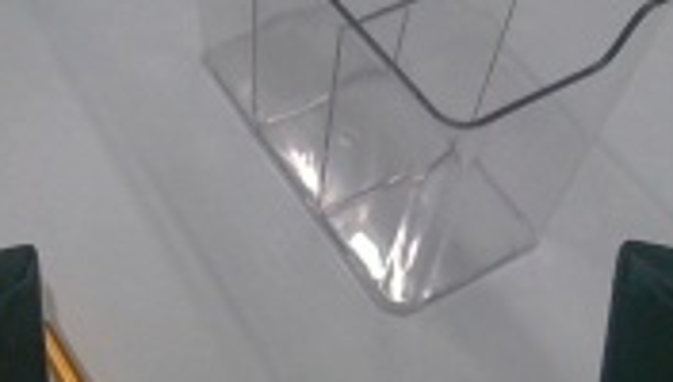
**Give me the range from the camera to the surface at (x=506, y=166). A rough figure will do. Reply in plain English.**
It's roughly 21 centimetres from the lens.

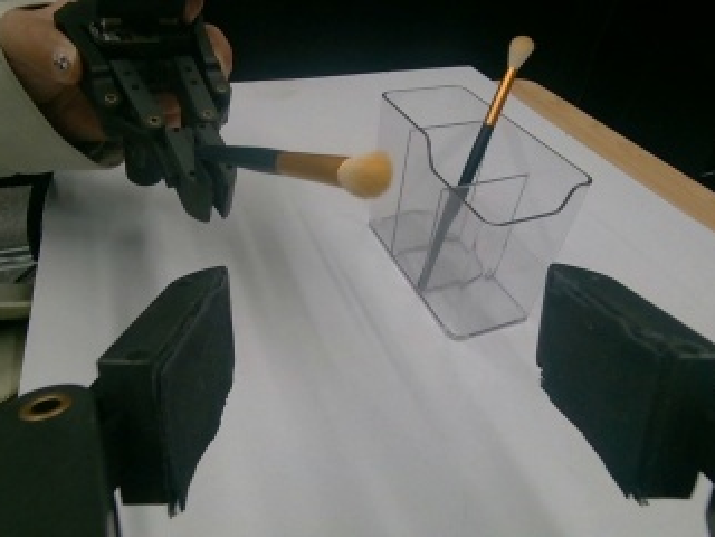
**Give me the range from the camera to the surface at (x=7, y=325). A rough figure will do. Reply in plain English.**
It's roughly 36 centimetres from the lens.

